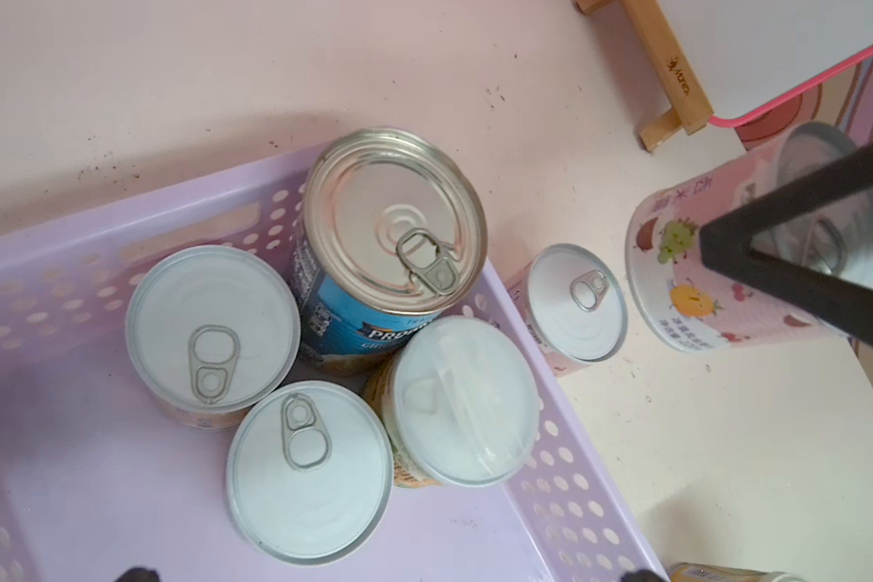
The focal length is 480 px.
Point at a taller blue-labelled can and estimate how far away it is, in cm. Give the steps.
Position in the image: (388, 258)
Edges: (297, 299), (459, 171)
Apparent span = sqrt((459 - 297)**2 + (299 - 171)**2) = 206 px
Real span ~ 9.5 cm
Distance from the camera = focal length * real span / apparent span = 480 * 9.5 / 206 = 22.1 cm
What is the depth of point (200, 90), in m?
0.321
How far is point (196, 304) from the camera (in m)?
0.218
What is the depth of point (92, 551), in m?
0.227
